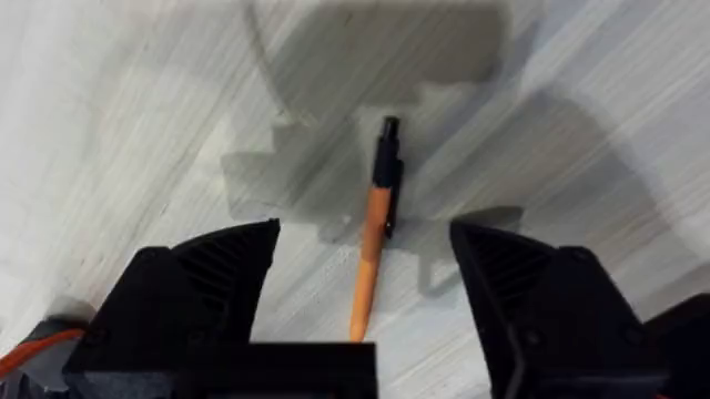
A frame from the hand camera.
Q1. Is the spot at 433,354 further back in the scene than the orange pen at 376,252?
[A] Yes
[B] No
A1. [A] Yes

Q2. Distance, the spot at 443,65 to the orange pen at 376,252?
[A] 53 mm
[B] 326 mm
[C] 97 mm
[D] 178 mm
A2. [C] 97 mm

Q3. What's the camera depth reading for the spot at 687,193?
[A] 329 mm
[B] 62 mm
[C] 188 mm
[D] 108 mm
A3. [C] 188 mm

Q4. How far is the spot at 264,32 away from the spot at 572,37?
[A] 179 mm
[B] 90 mm
[C] 64 mm
[D] 127 mm
A4. [D] 127 mm

Q5. Along the viewing direction, how far away is the spot at 345,262?
[A] 411 mm
[B] 128 mm
[C] 71 mm
[D] 229 mm
A5. [D] 229 mm

Q6. At what distance from the camera does the spot at 264,32 appear?
[A] 256 mm
[B] 81 mm
[C] 175 mm
[D] 119 mm
A6. [C] 175 mm

